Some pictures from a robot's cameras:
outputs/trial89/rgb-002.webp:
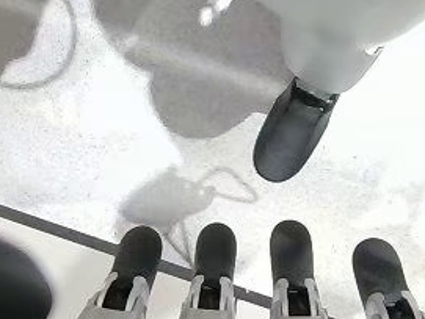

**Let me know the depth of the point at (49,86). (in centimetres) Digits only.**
61.4

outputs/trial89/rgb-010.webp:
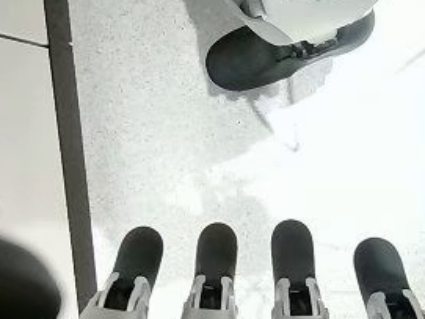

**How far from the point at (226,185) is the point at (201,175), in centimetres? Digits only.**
3.5

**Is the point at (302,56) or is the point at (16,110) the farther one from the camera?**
point at (302,56)

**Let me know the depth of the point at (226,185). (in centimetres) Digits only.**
60.2

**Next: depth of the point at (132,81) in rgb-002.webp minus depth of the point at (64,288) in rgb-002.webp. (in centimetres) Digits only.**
20.9

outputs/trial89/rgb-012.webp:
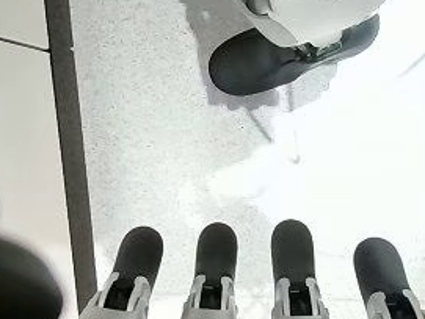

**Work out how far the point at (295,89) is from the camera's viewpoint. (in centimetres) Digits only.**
56.8

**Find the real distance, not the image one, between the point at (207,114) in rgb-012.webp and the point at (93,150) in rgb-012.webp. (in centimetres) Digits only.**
15.6

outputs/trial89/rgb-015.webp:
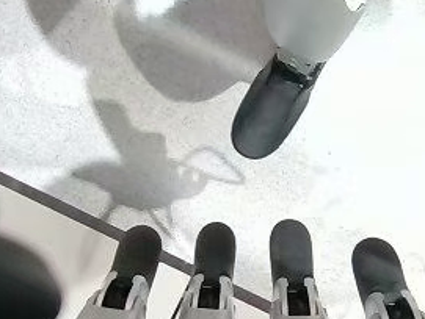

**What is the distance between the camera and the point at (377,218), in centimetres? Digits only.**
58.0

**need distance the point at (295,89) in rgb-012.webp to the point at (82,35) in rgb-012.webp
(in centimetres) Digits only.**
26.5

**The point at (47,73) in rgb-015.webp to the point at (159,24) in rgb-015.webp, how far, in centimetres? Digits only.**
14.9

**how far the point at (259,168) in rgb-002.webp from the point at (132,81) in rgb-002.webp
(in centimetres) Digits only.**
18.8

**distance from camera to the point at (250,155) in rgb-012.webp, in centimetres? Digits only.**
58.4

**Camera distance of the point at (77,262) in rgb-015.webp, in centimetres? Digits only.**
41.5

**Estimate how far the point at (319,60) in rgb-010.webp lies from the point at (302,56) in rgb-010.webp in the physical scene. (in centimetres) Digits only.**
3.5

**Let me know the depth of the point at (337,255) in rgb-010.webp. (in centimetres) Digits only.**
58.5

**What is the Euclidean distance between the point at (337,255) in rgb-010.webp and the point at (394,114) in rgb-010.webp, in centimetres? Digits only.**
18.1

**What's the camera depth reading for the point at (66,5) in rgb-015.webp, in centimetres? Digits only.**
59.7

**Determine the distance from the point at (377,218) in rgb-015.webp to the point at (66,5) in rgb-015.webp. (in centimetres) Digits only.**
45.4

